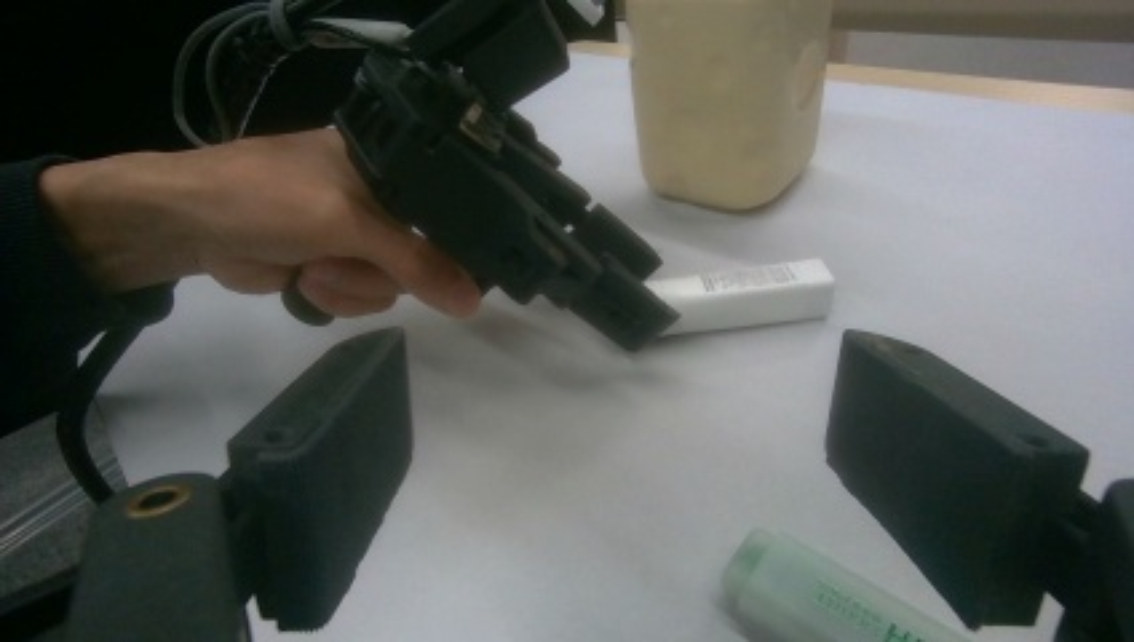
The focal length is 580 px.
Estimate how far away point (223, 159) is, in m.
0.218
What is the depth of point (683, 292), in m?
0.241
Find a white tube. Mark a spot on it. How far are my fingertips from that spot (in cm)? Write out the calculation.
Where the fingertips would meet: pixel (612, 355), depth: about 11.2 cm
White tube: pixel (782, 292), depth: about 23.9 cm
Ahead = object depth - fingertip depth = 23.9 - 11.2 = 12.7 cm
Right of the fingertips: about 8.0 cm
Down from the fingertips: about -1.8 cm
Distance = sqrt(ahead^2 + right^2 + down^2) = sqrt(12.7^2 + 8.0^2 + (-1.8)^2) = 15.1 cm
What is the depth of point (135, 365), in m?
0.301
